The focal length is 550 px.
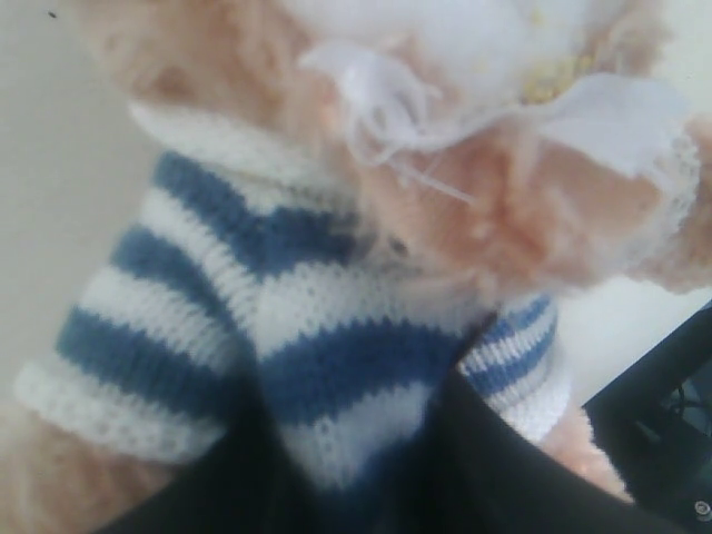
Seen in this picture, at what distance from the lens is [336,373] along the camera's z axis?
0.245ft

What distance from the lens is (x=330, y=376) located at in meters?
0.07

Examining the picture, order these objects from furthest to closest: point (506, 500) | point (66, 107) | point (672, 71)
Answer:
point (672, 71) > point (66, 107) > point (506, 500)

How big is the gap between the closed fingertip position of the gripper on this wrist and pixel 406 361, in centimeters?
4.4

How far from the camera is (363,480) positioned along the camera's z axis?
0.235 feet

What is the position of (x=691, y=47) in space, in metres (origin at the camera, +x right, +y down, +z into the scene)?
(0.162, -0.094, 0.265)

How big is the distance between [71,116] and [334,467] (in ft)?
0.47

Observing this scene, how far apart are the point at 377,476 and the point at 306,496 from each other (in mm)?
12

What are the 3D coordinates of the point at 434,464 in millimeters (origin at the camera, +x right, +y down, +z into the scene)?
(11, 29, 73)

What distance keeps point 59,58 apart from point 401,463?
0.15 meters

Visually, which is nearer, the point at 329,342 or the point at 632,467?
the point at 329,342

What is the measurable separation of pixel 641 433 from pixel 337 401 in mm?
360

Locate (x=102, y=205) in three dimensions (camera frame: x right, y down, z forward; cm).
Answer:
(-8.0, -1.2, 17.6)

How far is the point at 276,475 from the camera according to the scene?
0.07m

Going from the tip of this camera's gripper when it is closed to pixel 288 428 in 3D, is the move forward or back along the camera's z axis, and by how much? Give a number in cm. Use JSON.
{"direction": "back", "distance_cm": 3.7}

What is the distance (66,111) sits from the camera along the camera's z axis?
16.5 centimetres

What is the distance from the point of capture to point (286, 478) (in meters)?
0.07

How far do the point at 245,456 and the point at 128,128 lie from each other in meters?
0.13

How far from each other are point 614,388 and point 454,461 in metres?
0.33

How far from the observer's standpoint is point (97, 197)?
175mm

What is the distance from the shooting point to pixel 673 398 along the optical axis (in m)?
0.45

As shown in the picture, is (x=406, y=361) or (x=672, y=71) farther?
(x=672, y=71)

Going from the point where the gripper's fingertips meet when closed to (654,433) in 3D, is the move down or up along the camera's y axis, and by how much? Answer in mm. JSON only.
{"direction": "down", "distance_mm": 92}

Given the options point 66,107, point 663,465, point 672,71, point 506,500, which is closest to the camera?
point 506,500

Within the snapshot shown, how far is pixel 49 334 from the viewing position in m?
0.18

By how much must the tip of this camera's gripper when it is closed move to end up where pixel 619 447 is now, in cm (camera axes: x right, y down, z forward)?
(17.2, 10.3, 24.4)

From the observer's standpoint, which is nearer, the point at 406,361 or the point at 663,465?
the point at 406,361
